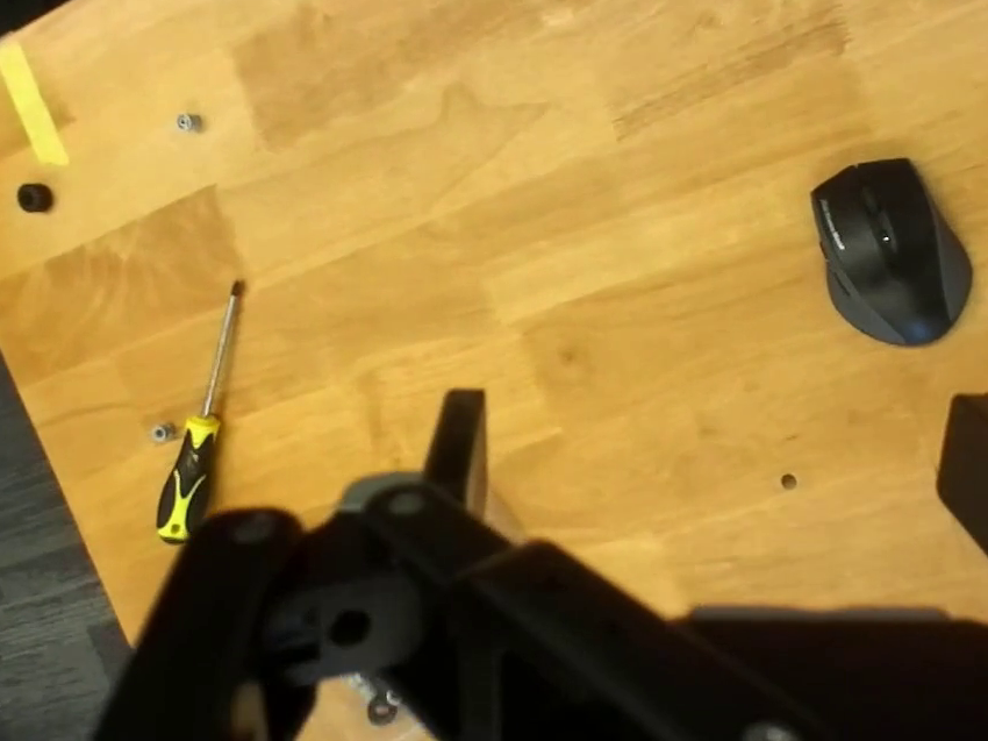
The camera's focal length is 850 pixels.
How long is the black computer mouse, measured along its longest visible side in inches? Answer in a sentence.
The estimated length of the black computer mouse is 4.1 in.

Tell me the distance from the camera to the black knob. (in inches) Answer in a sentence.
Relative to the camera, the black knob sits at a depth of 24.0 in.

For this photo, is the black computer mouse or the yellow-and-black screwdriver closer to the camera? Answer in a sentence.
In the comparison between the black computer mouse and the yellow-and-black screwdriver, the closer to the camera is the black computer mouse.

